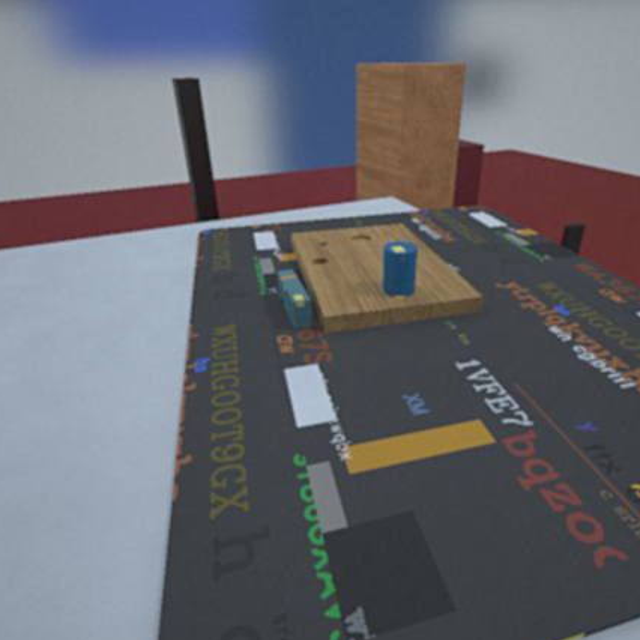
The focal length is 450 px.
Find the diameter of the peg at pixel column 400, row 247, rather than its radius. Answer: About 0.025 m
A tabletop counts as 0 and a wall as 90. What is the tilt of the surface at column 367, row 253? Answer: About 0°
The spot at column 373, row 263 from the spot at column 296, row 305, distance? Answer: About 0.104 m
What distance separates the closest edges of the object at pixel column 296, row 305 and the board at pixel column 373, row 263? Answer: About 0.007 m
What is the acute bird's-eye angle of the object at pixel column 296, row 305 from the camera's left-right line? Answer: About 74°
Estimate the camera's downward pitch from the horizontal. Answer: About 30°
